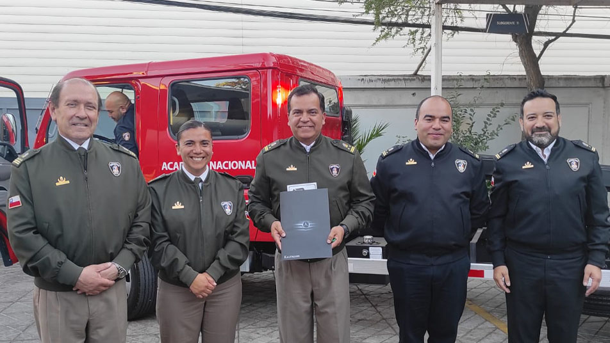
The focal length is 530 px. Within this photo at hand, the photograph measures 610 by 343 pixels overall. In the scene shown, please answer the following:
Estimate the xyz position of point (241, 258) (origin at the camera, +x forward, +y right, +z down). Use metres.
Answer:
(2.84, -0.34, 0.47)

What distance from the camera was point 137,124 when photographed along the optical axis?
4613mm

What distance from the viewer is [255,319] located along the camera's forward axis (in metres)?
4.79

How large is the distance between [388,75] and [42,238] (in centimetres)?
893

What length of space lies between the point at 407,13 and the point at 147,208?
7.64 metres

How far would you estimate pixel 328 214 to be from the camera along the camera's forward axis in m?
2.82

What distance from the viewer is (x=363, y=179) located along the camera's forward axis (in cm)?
300

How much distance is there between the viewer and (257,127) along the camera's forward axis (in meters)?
4.35

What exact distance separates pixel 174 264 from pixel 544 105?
2.15 meters

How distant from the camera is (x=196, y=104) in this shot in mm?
4527

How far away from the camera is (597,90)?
10.6 metres

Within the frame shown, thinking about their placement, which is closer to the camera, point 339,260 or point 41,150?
point 41,150

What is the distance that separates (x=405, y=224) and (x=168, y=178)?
134cm

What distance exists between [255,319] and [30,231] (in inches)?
109

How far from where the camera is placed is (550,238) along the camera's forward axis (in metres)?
2.82

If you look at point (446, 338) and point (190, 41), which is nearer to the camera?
point (446, 338)

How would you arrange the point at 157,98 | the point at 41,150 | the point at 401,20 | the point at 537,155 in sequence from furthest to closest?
the point at 401,20 > the point at 157,98 > the point at 537,155 > the point at 41,150

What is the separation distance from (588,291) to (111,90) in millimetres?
4014

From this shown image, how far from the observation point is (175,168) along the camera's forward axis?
179 inches

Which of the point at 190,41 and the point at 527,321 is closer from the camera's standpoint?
the point at 527,321

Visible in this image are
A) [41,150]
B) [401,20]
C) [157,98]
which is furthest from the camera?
[401,20]

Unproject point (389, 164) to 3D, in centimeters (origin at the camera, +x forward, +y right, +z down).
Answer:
(310, 49, -4)

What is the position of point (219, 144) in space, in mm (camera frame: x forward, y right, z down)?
(4441, -715, -222)
